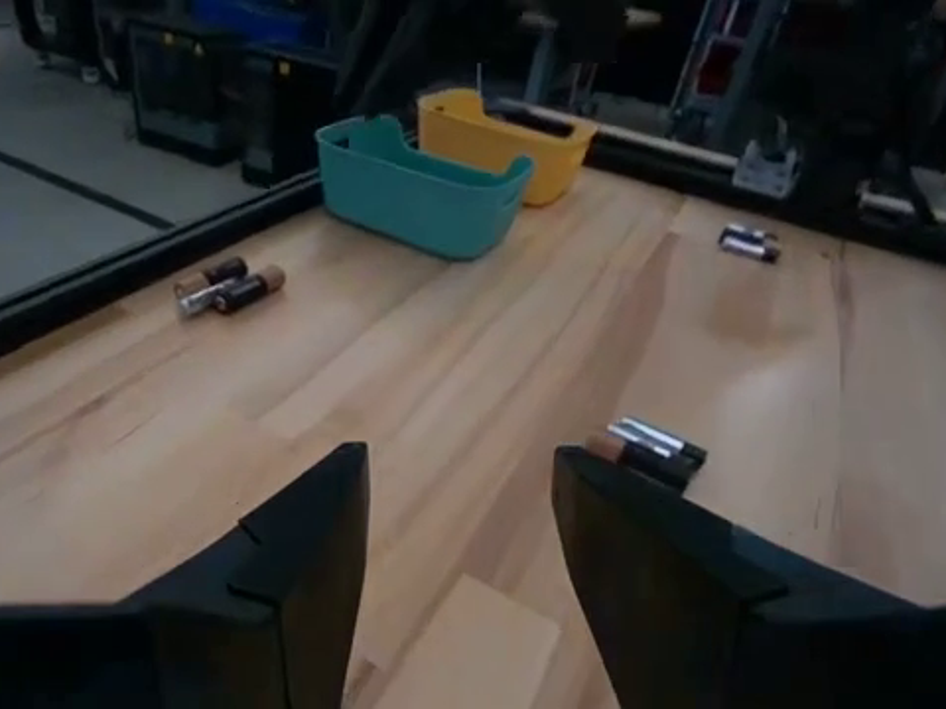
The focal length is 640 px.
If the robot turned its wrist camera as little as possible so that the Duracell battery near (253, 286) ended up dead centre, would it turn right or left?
left

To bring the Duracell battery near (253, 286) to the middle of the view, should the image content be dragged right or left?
right

